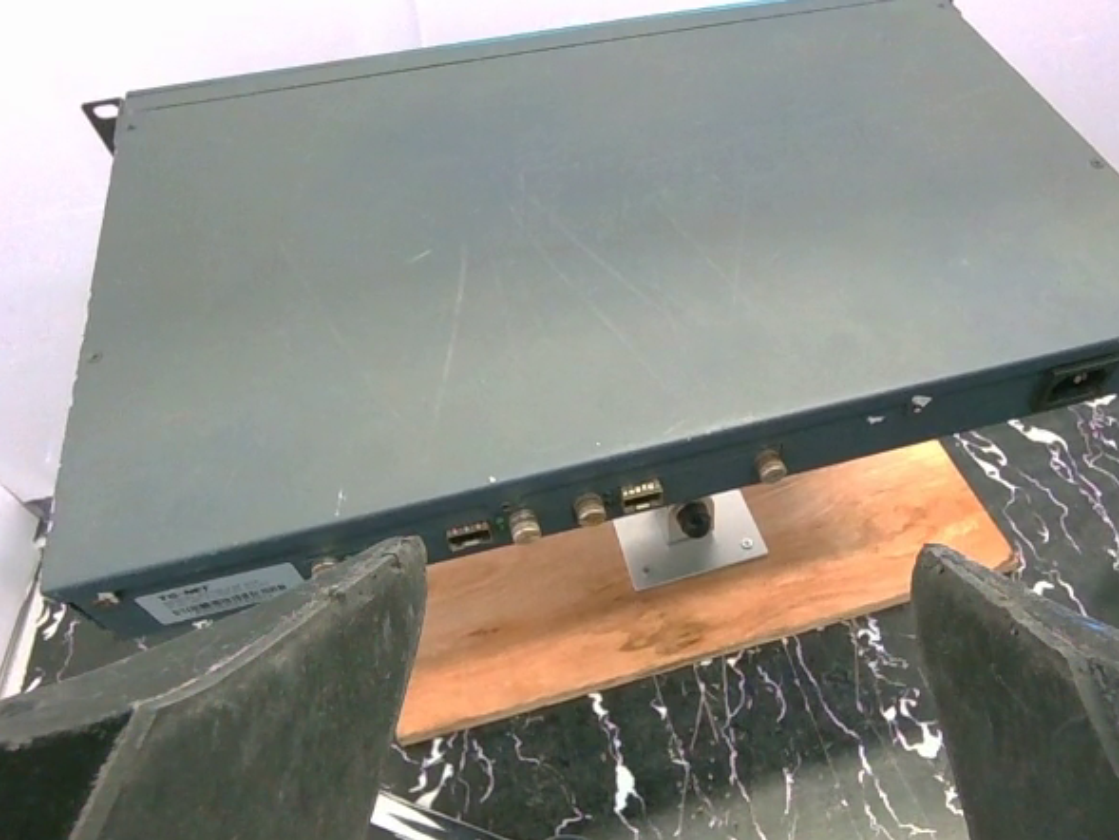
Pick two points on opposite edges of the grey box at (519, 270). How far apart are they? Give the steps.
Physical size ≈ 43.4 cm
Edges: (79, 376), (1078, 136)
Size in the image = √((1078 − 79)² + (376 − 136)²) = 1027 px
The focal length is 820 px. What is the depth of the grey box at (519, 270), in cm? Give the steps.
Distance from the camera = focal length × physical size ÷ size in the image = 820 × 43.4 ÷ 1027 = 34.7 cm
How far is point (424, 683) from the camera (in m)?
0.536
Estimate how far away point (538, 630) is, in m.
0.560
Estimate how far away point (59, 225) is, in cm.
53.1
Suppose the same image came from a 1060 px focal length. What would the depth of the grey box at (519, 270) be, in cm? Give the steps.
Distance from the camera = focal length × physical size ÷ size in the image = 1060 × 43.4 ÷ 1027 = 44.8 cm
